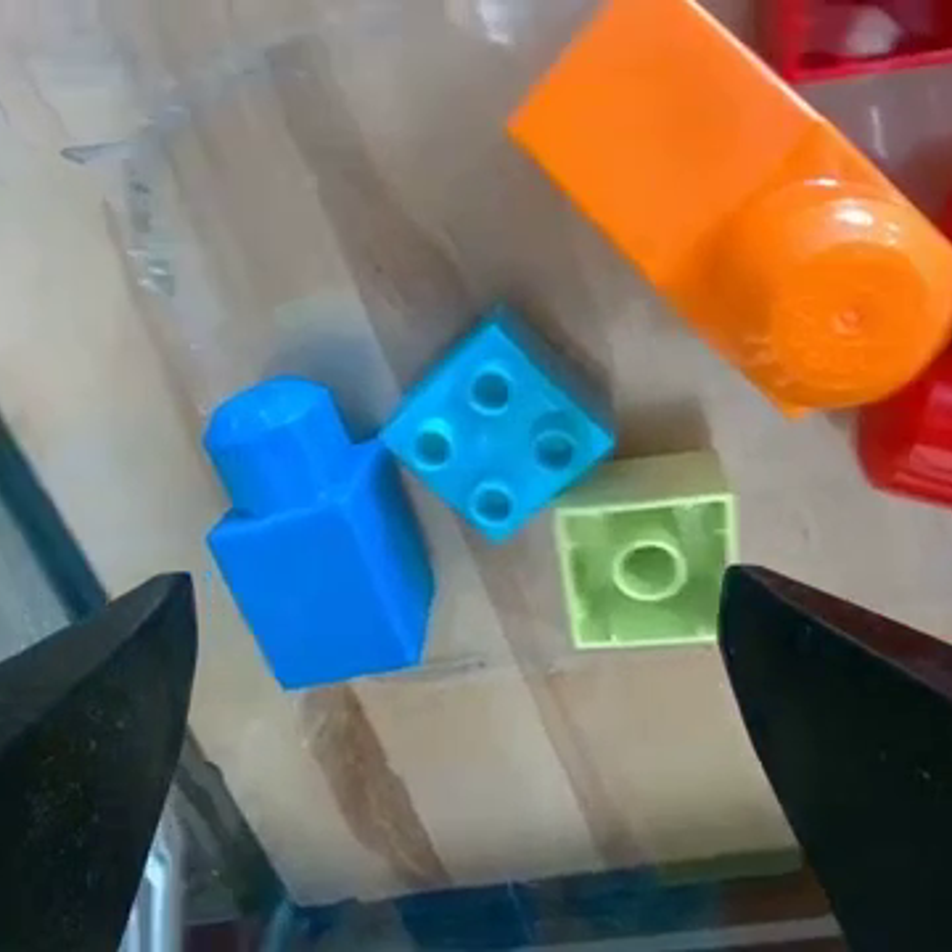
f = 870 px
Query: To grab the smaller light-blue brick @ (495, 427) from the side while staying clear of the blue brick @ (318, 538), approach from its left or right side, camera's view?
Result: right
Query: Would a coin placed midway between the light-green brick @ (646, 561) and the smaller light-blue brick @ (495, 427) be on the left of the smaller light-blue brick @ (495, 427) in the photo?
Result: no
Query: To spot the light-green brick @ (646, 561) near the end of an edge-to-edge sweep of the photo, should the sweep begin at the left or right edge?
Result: left
